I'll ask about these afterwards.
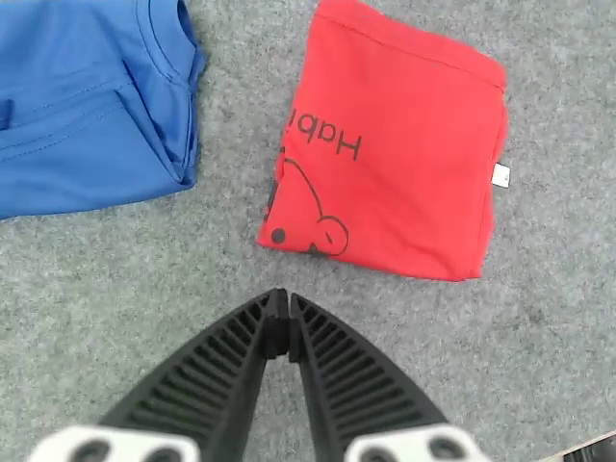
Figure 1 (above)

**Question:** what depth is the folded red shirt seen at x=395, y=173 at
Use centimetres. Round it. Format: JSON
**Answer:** {"result_cm": 29}

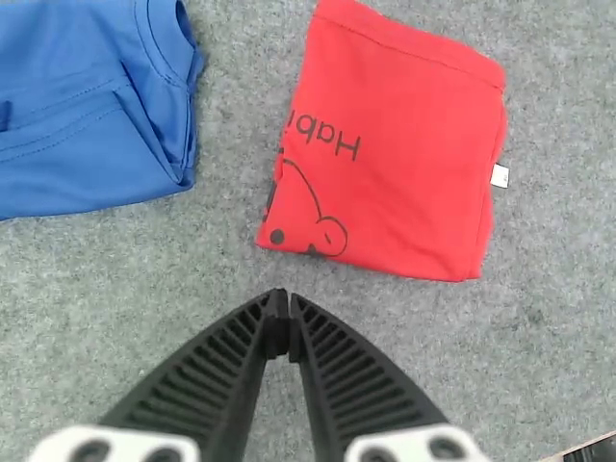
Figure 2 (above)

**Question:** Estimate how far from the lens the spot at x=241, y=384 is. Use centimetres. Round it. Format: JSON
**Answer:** {"result_cm": 9}

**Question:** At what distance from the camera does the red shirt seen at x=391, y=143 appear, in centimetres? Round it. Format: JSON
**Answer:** {"result_cm": 29}

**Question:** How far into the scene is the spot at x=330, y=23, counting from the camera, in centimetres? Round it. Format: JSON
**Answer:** {"result_cm": 27}

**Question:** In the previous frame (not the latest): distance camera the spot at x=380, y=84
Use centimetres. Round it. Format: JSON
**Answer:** {"result_cm": 29}

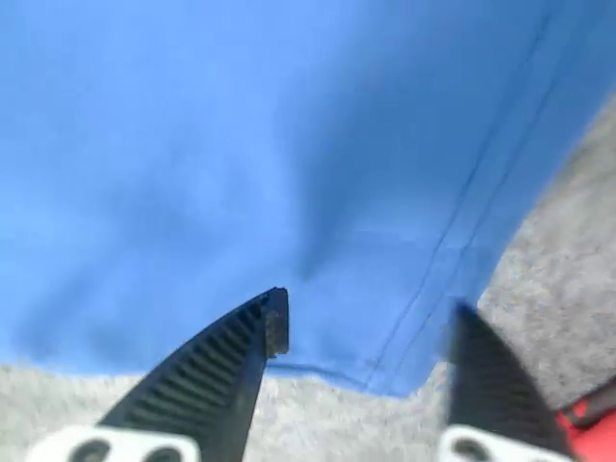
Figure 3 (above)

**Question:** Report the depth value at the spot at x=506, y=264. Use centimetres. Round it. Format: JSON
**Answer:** {"result_cm": 15}

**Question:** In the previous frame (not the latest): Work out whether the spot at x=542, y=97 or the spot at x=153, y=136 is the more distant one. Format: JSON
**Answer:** {"result": "spot at x=542, y=97"}

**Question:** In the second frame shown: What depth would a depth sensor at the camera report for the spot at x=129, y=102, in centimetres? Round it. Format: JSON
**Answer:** {"result_cm": 26}

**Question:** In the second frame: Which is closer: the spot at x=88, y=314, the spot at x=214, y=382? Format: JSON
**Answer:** {"result": "spot at x=214, y=382"}

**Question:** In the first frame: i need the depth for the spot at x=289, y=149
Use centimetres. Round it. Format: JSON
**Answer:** {"result_cm": 28}

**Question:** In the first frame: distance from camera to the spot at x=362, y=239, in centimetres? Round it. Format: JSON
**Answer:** {"result_cm": 29}

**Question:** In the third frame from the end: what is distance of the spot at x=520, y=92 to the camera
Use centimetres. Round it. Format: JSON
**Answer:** {"result_cm": 34}

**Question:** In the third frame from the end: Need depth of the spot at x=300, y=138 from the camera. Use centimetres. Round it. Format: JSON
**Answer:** {"result_cm": 28}

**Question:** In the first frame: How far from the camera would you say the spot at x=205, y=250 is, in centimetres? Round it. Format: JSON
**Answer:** {"result_cm": 28}

